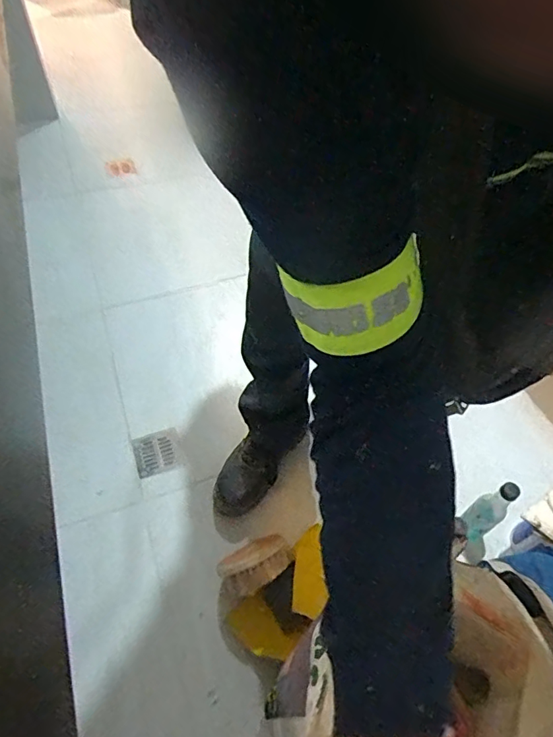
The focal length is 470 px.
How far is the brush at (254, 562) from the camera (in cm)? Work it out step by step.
Edge pixels: (224, 585), (287, 543)
Real size across the line of sight ≈ 13.8 cm
Size in pixels = √((287 - 224)² + (585 - 543)²) = 76 px
Depth = focal length · real size / size in pixels = 470 · 13.8 / 76 = 85.3 cm
